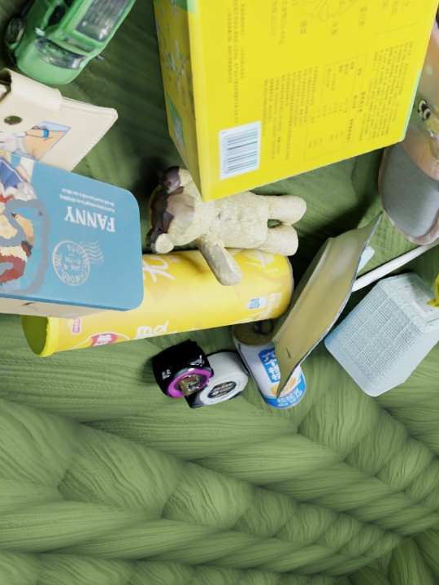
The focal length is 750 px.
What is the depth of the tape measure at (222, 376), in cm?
81.6
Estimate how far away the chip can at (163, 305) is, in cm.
60.6
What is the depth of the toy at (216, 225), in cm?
58.3
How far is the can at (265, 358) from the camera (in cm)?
79.4
